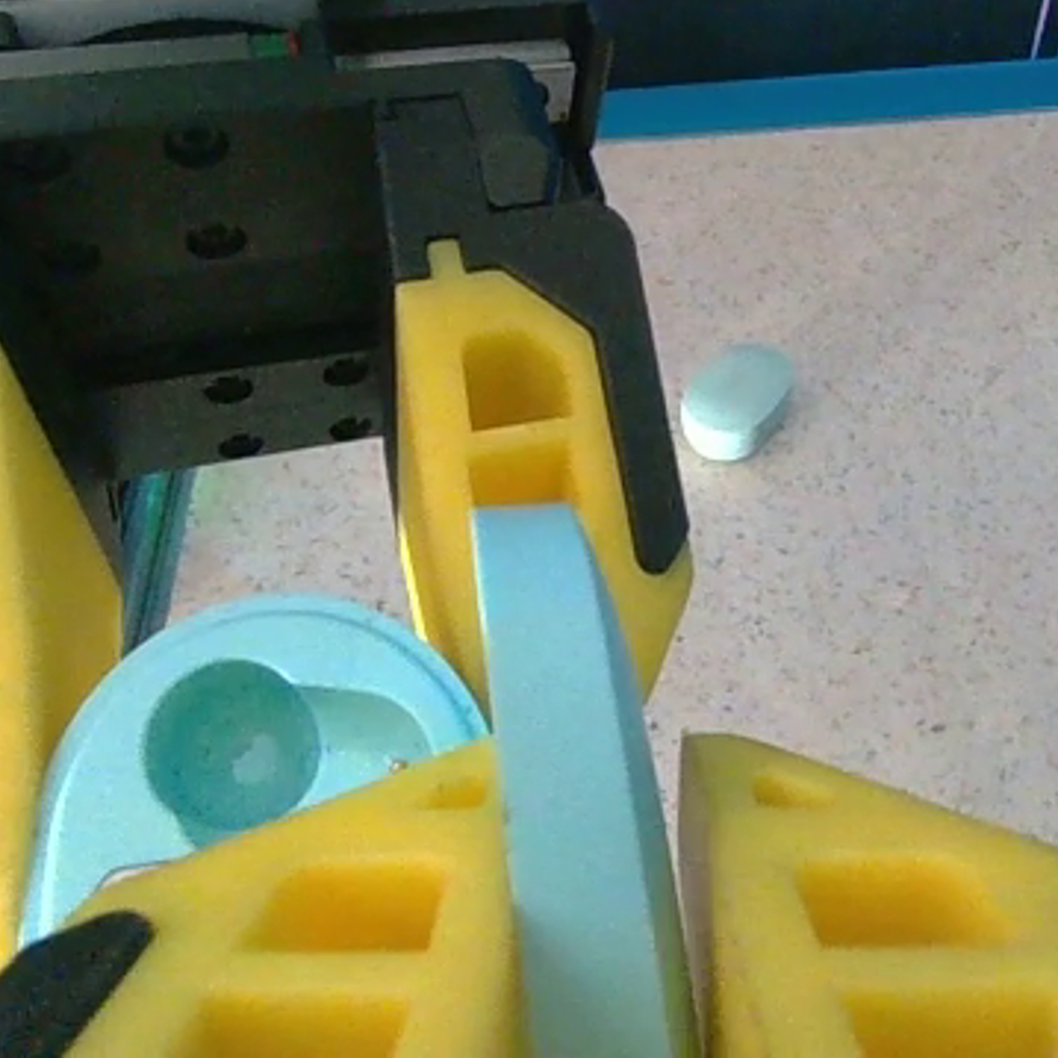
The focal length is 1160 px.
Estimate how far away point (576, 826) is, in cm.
6.7
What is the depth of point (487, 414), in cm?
12.3
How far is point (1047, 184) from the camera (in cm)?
66.2
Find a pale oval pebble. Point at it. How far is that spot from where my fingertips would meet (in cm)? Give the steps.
Where the fingertips would meet: at (616, 791), depth ≈ 9.3 cm
Pale oval pebble: at (735, 402), depth ≈ 51.2 cm
Forward = object depth - fingertip depth = 51.2 - 9.3 = 41.9 cm
Right of the fingertips ≈ 5.9 cm
Down from the fingertips ≈ -1.7 cm
Straight-line distance = sqrt(forward^2 + right^2 + down^2) = sqrt(41.9^2 + 5.9^2 + (-1.7)^2) = 42.3 cm
